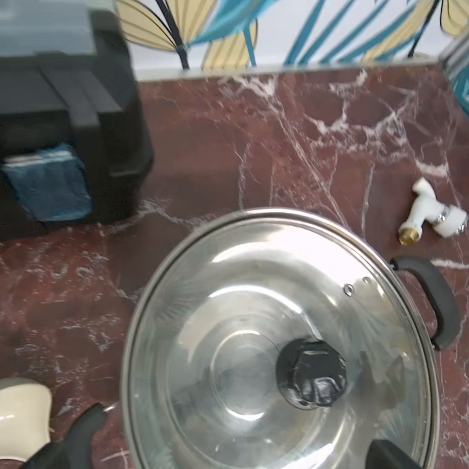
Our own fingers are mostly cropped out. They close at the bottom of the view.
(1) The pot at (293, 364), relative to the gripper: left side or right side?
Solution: Right.
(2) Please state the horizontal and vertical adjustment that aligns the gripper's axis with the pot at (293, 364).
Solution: Right: 5.0cm / down: 5.2cm.
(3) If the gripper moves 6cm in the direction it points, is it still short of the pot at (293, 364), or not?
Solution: Yep.
